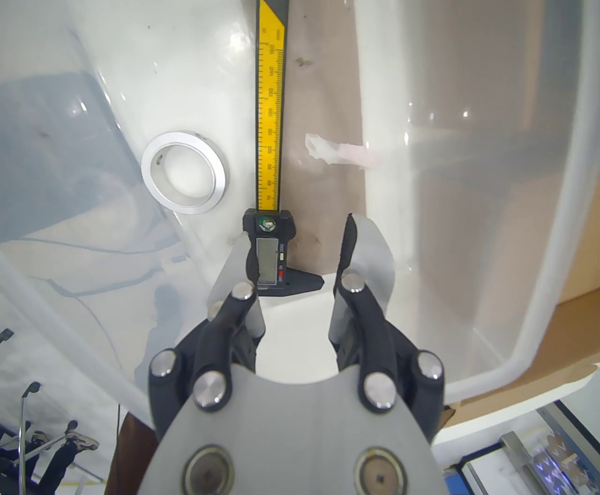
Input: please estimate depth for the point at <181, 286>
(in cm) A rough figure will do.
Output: 17
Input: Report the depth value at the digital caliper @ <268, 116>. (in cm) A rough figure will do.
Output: 12
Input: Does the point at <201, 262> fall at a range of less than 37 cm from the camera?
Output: Yes
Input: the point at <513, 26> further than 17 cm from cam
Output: No
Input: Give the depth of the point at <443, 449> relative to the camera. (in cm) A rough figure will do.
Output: 252
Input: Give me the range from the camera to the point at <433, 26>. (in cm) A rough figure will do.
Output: 11
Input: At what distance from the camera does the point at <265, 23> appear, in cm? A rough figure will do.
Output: 10
